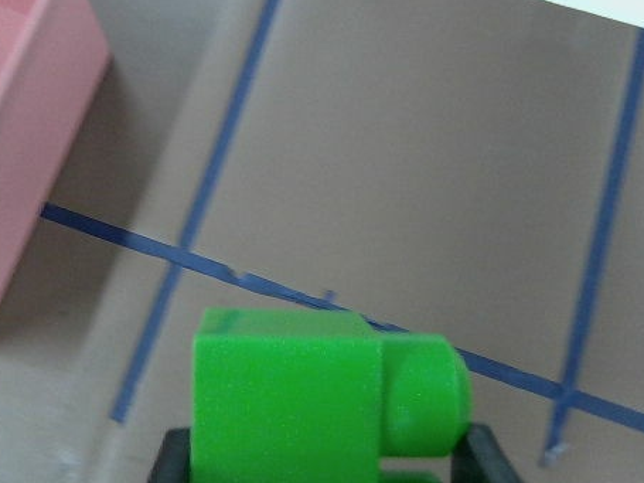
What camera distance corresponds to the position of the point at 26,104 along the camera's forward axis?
343 millimetres

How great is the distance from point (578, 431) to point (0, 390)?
0.335 metres

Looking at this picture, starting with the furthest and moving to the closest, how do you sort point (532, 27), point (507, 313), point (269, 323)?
point (532, 27), point (507, 313), point (269, 323)

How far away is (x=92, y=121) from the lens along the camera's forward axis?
0.419m

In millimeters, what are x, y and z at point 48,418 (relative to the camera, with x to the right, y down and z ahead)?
(-161, 105, 382)

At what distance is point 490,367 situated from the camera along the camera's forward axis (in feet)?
1.261

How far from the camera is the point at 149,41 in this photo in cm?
42.9

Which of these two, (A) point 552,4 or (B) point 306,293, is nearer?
(B) point 306,293

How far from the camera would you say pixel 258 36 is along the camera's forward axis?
42.9 cm

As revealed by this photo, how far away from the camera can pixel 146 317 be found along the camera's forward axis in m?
0.393

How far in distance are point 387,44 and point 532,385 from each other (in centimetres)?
22.6

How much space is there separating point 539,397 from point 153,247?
0.242m

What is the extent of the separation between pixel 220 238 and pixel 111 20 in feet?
0.560

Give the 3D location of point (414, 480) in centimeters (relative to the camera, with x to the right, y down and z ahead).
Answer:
(2.1, 5.5, 15.4)

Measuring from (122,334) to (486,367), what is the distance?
0.701 ft

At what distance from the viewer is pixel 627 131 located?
413 mm

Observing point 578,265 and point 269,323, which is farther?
point 578,265

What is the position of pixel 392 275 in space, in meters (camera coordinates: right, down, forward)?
(0.042, 0.020, 0.396)

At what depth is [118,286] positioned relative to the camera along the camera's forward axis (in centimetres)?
39.7

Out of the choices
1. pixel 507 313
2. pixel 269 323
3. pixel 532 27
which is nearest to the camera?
pixel 269 323

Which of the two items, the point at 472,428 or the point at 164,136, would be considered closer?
the point at 472,428

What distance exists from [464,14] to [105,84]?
9.41 inches

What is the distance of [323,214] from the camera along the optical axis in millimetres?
404
